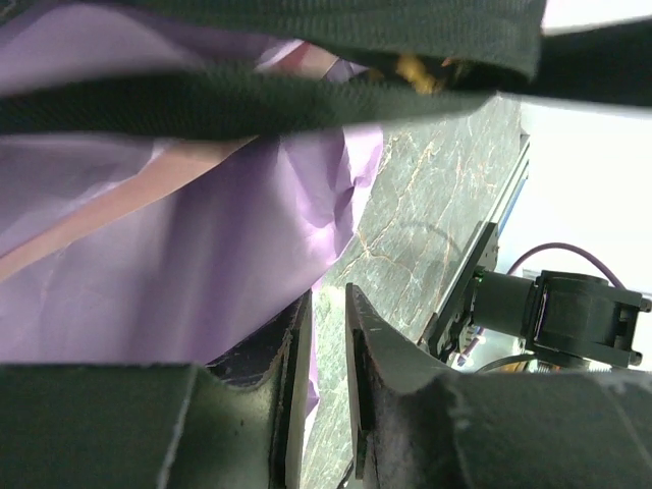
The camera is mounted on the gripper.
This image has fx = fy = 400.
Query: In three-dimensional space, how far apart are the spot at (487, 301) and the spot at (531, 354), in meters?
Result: It's about 0.065 m.
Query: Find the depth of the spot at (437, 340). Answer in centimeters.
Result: I'd say 37.0 cm.
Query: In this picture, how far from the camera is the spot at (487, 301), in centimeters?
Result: Roughly 41.4 cm from the viewpoint.
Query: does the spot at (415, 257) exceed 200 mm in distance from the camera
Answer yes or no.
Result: yes
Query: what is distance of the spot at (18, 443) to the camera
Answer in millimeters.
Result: Estimated at 30 mm.
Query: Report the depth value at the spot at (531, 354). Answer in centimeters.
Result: Roughly 39.2 cm from the viewpoint.
